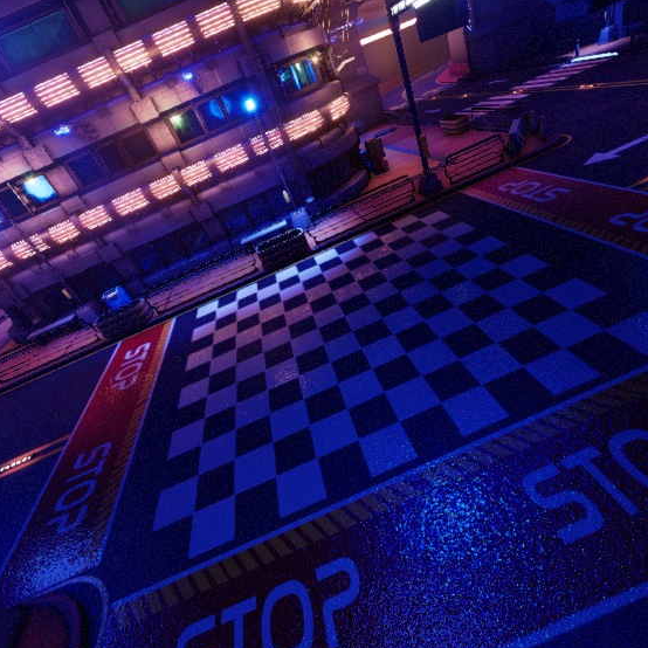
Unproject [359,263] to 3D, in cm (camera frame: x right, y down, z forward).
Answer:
(135, -229, 1404)

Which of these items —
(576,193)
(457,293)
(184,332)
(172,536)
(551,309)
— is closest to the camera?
(172,536)

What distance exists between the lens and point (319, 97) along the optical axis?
1762 centimetres

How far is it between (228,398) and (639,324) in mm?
9584

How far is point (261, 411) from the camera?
9429 mm

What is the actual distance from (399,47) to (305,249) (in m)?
8.41

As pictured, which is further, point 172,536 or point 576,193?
point 576,193

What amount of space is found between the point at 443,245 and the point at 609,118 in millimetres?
11631

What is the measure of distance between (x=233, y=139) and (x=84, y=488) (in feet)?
49.2

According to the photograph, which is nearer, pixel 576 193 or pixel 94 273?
pixel 576 193

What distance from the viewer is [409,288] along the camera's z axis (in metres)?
11.4

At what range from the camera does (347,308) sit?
11.8 m

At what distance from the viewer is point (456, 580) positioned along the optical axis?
5.16 m

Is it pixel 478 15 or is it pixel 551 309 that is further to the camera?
pixel 478 15

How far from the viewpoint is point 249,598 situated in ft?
19.7

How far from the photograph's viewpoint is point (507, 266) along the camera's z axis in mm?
10475

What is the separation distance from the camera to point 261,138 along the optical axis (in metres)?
16.8

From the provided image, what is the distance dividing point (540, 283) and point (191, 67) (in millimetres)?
16187

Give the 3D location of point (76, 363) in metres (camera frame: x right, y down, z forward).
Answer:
(-10.65, 1.66, 16.38)

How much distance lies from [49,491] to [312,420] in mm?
7379

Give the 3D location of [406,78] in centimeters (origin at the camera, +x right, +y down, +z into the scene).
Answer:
(322, -959, 1433)

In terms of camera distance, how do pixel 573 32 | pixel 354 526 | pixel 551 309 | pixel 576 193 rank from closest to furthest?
1. pixel 354 526
2. pixel 551 309
3. pixel 576 193
4. pixel 573 32

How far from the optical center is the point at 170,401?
1129 centimetres
